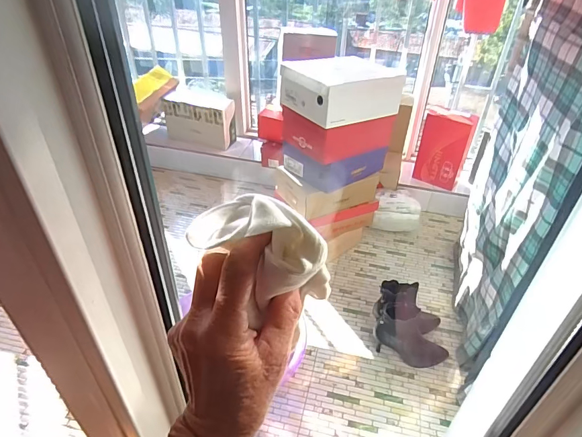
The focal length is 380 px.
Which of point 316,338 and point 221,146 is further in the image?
point 221,146

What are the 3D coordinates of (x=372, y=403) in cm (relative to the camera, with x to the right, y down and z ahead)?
(22.5, 50.5, 104.1)

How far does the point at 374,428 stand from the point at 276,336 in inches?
35.91

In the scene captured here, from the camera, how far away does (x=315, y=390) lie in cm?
107.0

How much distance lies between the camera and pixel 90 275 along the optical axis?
11.34 inches

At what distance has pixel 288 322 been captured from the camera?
24.6 centimetres

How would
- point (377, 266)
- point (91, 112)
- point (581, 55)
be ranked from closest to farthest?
1. point (91, 112)
2. point (581, 55)
3. point (377, 266)

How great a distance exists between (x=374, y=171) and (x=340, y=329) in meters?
0.57

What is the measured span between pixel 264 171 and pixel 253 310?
186.5 centimetres

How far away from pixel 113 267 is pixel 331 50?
176.7 centimetres

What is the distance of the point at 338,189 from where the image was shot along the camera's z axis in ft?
4.30

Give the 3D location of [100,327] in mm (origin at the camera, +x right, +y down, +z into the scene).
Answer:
(-151, 86, 313)

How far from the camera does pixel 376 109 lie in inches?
45.81

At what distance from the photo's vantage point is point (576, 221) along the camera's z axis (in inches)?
13.69

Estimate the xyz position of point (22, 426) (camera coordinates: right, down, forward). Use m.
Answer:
(-0.668, 0.518, 0.992)

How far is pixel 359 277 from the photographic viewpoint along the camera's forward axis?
4.801ft

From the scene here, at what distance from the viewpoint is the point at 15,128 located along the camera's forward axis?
0.21m

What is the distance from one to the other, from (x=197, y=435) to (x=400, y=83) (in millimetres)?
1125

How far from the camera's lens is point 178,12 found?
1947 mm

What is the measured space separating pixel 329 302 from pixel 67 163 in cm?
114.6

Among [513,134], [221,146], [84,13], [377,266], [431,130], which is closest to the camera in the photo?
[84,13]

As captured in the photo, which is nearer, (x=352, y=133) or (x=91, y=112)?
(x=91, y=112)

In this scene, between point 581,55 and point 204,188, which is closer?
point 581,55
